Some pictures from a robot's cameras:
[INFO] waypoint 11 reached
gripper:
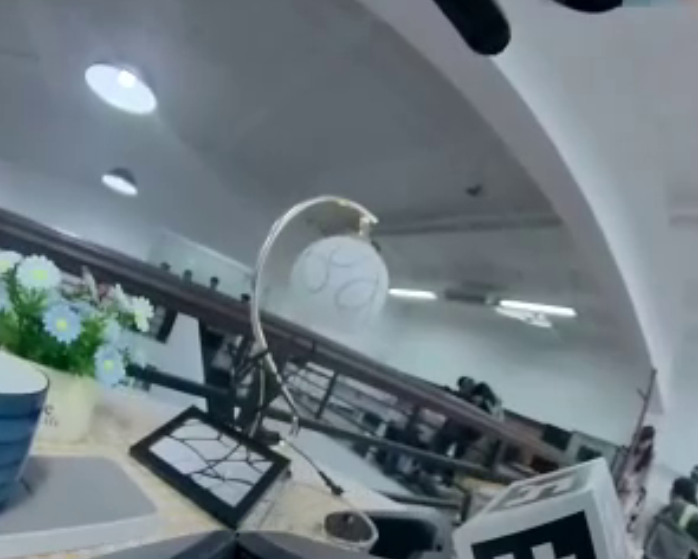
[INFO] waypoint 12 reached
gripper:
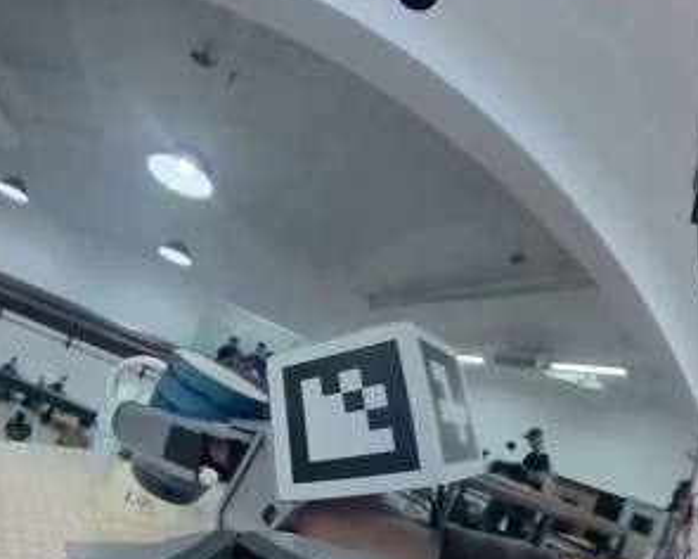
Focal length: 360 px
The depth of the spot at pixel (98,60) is 250.4 cm.
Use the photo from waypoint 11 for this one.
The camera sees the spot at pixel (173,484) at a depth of 28.2 cm.
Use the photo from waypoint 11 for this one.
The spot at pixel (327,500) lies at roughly 44.8 cm from the camera.
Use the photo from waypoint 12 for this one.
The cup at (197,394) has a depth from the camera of 18.5 cm.
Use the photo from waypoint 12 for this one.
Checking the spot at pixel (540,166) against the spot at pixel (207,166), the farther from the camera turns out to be the spot at pixel (207,166).
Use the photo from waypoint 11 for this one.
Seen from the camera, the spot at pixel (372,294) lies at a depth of 45.8 cm.
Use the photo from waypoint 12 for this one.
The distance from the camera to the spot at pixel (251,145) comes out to 345.1 cm.
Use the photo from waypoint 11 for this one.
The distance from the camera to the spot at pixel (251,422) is 42.6 cm.
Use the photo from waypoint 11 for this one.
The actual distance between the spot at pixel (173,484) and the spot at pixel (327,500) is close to 24.7 cm.
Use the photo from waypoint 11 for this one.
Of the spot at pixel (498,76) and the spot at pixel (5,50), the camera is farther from the spot at pixel (5,50).
